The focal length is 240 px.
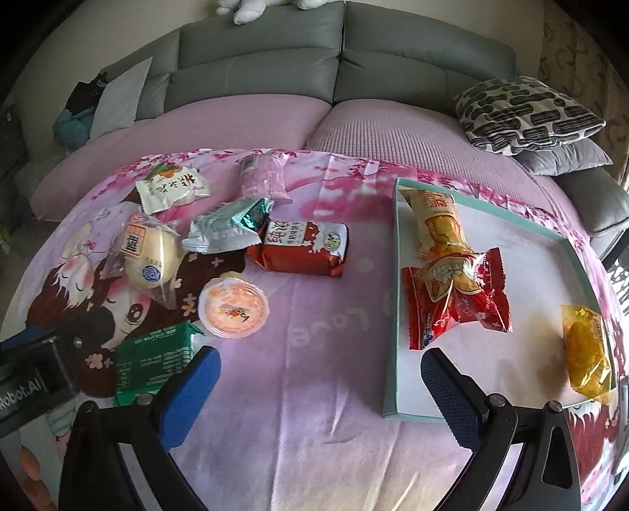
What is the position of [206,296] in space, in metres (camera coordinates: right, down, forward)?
(-0.070, 0.012, 0.139)

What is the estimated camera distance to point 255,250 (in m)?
0.18

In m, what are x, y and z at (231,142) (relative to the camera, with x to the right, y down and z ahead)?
(-0.170, -0.262, 0.397)

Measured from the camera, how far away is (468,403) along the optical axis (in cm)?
6.3

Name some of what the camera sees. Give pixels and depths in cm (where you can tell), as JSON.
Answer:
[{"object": "teal-rimmed tray", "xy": [393, 314]}, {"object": "silver-green packet", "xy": [228, 228], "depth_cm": 16.8}, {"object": "grey sofa", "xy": [337, 51]}, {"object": "red biscuit pack", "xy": [302, 247], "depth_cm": 18.1}, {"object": "green packet", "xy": [155, 360], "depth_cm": 12.2}, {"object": "pink packet", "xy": [263, 177], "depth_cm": 22.9}]

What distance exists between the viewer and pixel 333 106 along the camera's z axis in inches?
29.45

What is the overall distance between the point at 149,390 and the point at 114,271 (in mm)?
135

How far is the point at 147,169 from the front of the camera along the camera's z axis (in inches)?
12.37

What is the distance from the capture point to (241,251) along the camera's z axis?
207 millimetres

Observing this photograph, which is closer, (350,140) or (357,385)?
(357,385)

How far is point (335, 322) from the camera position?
168 mm

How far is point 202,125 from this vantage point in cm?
46.8

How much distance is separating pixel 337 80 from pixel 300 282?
2.919ft

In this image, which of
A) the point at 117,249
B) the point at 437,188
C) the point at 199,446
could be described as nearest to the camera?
the point at 199,446

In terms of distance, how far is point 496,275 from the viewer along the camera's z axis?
5.50 inches

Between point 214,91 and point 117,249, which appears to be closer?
point 117,249

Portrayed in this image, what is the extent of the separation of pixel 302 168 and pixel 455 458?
0.34 metres

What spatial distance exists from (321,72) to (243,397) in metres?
0.98
